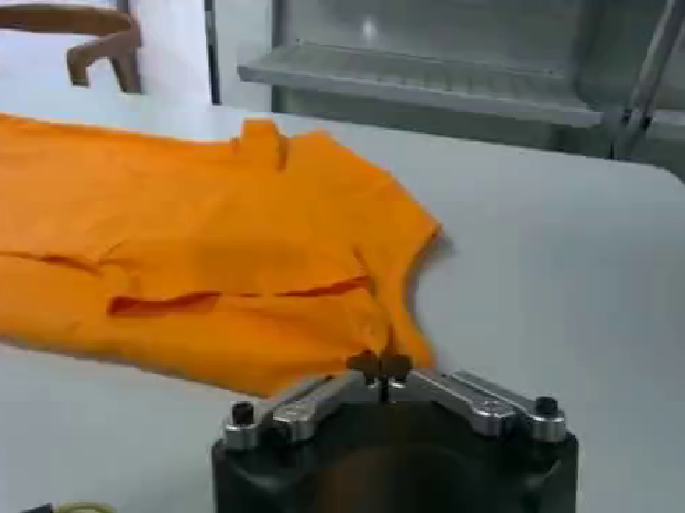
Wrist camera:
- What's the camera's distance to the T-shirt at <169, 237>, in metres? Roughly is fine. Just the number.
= 0.33
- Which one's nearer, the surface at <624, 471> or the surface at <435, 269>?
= surface at <624, 471>
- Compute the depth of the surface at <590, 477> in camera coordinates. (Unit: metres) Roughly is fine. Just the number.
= 0.20
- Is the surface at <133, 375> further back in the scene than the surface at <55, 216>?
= no
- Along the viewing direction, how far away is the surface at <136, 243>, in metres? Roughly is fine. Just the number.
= 0.32
